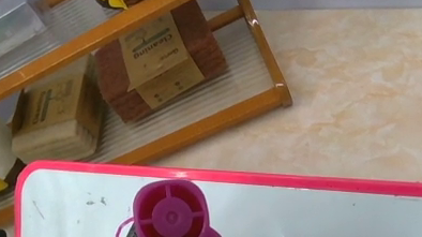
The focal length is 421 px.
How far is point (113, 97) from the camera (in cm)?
49.2
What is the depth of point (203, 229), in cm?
10.1
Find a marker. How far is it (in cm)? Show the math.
Location: (168, 219)
Endpoints: (133, 220), (209, 220)
Size in the image = 209 - 133 = 76 px
Real size ~ 1.8 cm
Depth = focal length * real size / size in the image = 421 * 1.8 / 76 = 10.0 cm
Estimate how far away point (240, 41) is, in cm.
52.8
